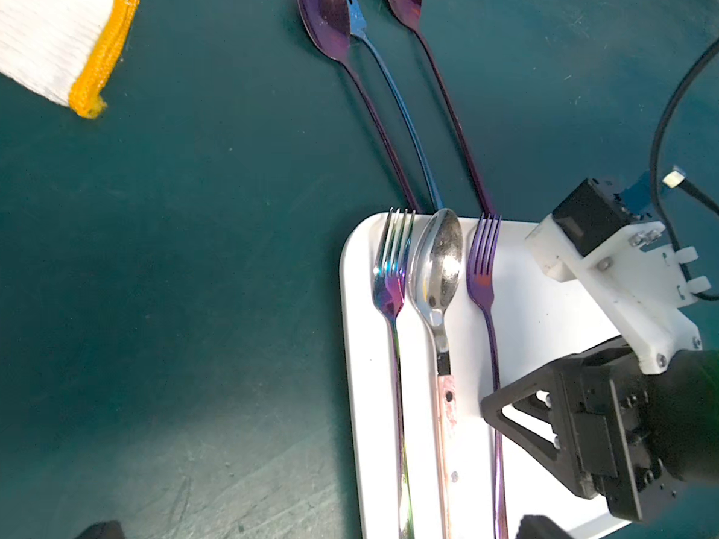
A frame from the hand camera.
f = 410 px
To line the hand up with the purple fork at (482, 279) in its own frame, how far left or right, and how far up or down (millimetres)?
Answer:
It's 110 mm to the right and 39 mm down in the gripper's frame.
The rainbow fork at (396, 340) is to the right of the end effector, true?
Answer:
Yep
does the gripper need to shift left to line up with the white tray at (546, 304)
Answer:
Nope
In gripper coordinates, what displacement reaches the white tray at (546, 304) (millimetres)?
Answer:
In the gripper frame, the offset from the fingertips to the white tray at (546, 304) is 172 mm to the right, 69 mm down and 210 mm forward.
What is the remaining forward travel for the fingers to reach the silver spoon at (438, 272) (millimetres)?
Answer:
161 mm from the fingertips.
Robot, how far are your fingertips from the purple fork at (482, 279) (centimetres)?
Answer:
22.2 cm away.
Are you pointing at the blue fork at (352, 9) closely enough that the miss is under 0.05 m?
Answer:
Nope
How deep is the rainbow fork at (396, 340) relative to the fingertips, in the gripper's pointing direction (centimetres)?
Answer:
14.2 cm more.
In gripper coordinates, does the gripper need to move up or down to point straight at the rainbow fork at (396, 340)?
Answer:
It's down in the gripper's frame.
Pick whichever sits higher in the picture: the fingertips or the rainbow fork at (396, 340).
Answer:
The rainbow fork at (396, 340) is higher in the picture.
